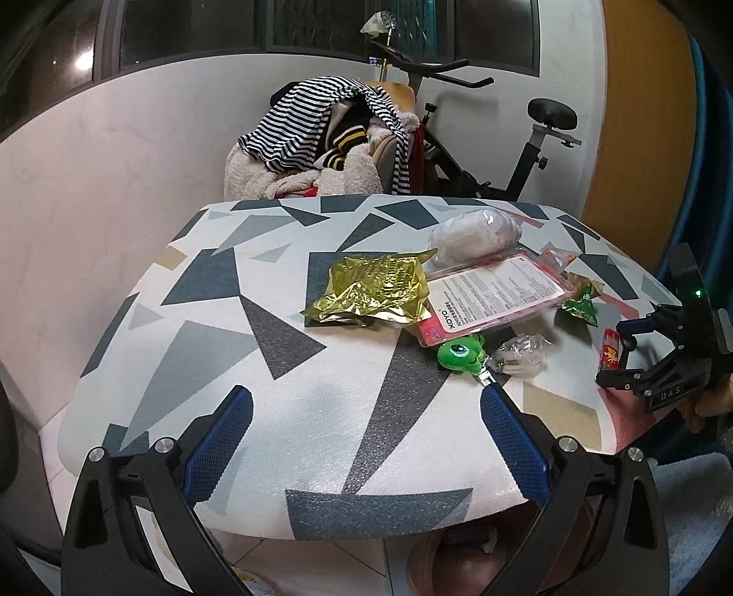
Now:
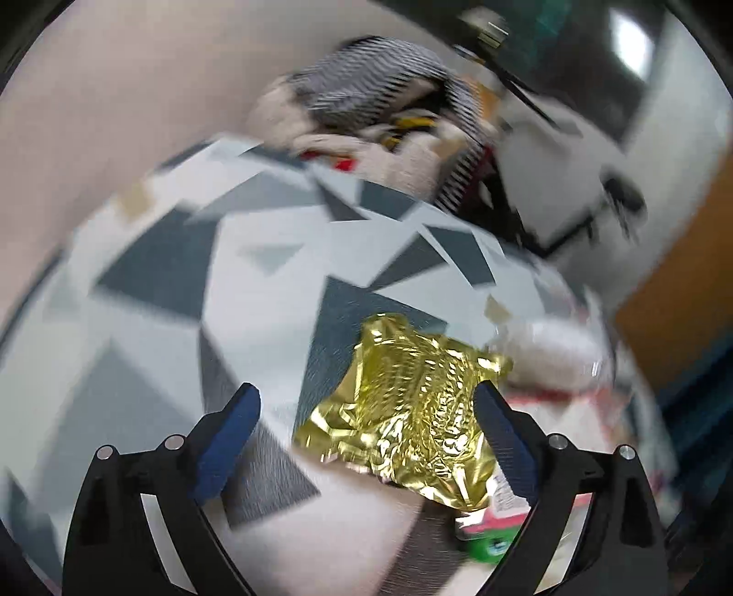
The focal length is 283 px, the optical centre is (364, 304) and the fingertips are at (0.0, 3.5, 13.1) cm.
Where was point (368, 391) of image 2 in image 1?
[339, 285]
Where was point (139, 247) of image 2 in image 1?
[185, 277]
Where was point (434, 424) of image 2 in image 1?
[383, 289]
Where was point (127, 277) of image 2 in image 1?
[184, 291]
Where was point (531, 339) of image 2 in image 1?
[447, 231]
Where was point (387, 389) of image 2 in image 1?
[349, 280]
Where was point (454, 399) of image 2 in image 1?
[396, 276]
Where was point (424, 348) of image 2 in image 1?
[374, 262]
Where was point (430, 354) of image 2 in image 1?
[377, 263]
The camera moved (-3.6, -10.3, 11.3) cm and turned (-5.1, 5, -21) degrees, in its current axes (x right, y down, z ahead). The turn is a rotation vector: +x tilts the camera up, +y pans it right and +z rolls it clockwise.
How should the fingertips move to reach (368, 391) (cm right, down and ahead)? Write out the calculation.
In image 1: (339, 285)
Lens distortion: small
Corrected for the turn = (339, 285) rotated by (5.1, -5, 21) degrees = (327, 247)
Shift in y = 247 - 391 = -144 px
Pixels from centre = 247 - 304 = -57 px
Depth = (focal length * move down - pixels from centre * move ahead) / shift = (283 * (-10.3) - (-57) * 11.3) / (-144) = (-2914.9 - (-644.1)) / (-144) = -2270.8 / (-144) = 15.8 cm
Right of the camera = (x - centre x) * depth / focal length = (368 - 364) * 15.8 / 283 = 0.2 cm
Down from the camera = (y - centre y) * depth / focal length = (391 - 304) * 15.8 / 283 = 4.9 cm
Offset = (right, down, depth) - fingertips = (0.2, 4.9, 15.8) - (0.0, 3.5, 13.1) = (0.2, 1.4, 2.7) cm
Between the fingers? no
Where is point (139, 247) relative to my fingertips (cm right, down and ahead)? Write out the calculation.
In image 1: (185, 277)
Lens distortion: too large to triangulate
Depth by eye ≈ 18.3 cm
Right of the camera ≈ -19.5 cm
Down from the camera ≈ -5.0 cm
Offset = (right, down, depth) - fingertips = (-19.5, -5.0, 18.3) - (0.0, 3.5, 13.1) = (-19.5, -8.5, 5.2) cm
Between the fingers? no
